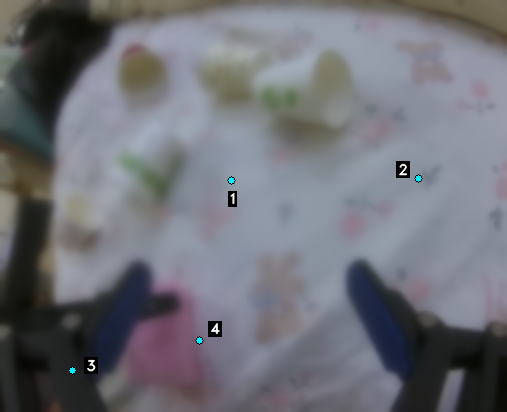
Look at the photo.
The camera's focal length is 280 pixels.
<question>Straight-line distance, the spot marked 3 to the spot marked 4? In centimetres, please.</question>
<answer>Approx. 21.2 centimeters</answer>
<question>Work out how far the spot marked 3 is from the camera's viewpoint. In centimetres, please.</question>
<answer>Approx. 5.2 centimeters</answer>
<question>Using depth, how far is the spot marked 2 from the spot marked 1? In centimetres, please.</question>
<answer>Approx. 18.2 centimeters</answer>
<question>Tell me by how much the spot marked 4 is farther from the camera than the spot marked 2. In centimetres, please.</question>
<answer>Approx. 5.2 centimeters</answer>
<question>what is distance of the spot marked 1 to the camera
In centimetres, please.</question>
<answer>Approx. 28.8 centimeters</answer>
